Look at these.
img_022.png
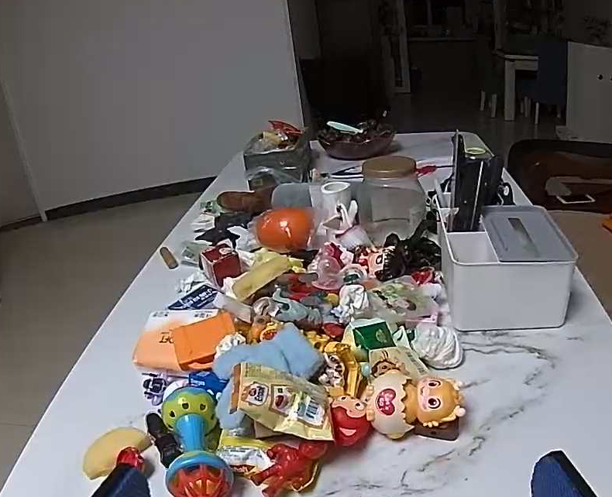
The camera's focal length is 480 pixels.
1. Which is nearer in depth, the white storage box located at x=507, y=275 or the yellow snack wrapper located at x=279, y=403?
The yellow snack wrapper.
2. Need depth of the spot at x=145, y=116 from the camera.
3.384 meters.
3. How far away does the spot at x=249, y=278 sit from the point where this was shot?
0.654 meters.
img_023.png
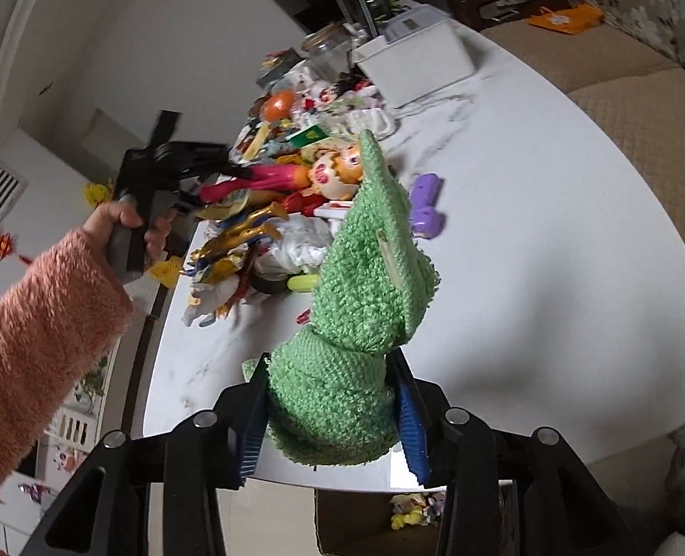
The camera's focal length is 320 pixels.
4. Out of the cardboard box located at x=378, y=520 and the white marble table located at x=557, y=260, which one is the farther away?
The cardboard box.
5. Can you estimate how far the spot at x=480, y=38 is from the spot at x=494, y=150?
0.366 meters.
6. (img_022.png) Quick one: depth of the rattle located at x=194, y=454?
0.394 meters.
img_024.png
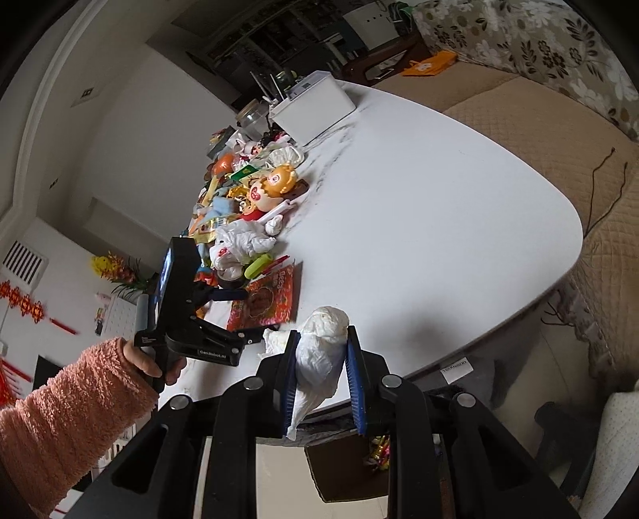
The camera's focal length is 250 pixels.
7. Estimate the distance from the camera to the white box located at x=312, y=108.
0.425 meters.
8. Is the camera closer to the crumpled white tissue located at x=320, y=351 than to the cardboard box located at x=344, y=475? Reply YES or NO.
YES.
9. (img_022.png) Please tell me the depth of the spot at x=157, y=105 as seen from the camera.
3.344 meters.
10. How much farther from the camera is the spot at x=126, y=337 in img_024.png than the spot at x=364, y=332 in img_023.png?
1.918 meters.
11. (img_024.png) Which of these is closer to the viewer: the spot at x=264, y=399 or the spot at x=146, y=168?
The spot at x=264, y=399.
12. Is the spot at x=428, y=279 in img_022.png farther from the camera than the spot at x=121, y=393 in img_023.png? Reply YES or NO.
NO.
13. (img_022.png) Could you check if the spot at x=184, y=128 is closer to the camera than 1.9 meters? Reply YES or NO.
NO.
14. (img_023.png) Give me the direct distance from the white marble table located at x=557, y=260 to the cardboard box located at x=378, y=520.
0.821 meters.
